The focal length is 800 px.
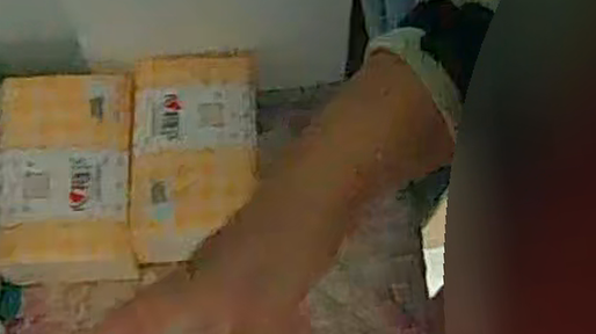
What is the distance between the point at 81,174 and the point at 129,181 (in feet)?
0.12

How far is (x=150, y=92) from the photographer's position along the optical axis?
669mm

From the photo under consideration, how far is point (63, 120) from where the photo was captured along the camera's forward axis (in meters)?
0.65

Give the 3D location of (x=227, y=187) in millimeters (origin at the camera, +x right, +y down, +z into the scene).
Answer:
(-56, 16, 640)

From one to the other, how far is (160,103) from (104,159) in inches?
2.55

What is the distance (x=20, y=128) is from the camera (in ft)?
2.12

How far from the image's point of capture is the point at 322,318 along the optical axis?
678 mm

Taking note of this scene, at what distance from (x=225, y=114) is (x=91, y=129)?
108 mm

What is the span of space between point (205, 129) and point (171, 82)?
5.3 centimetres

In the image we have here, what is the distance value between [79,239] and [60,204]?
0.03 m

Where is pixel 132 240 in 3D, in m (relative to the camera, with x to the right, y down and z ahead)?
(-0.131, 0.058, 0.641)

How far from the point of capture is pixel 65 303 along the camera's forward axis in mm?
686

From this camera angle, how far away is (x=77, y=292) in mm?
688

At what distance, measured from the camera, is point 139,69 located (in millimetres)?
682

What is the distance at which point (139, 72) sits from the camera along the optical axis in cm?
68.0

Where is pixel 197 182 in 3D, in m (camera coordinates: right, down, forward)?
(-0.080, 0.012, 0.643)

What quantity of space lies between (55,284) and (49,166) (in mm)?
110

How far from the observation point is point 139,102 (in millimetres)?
665
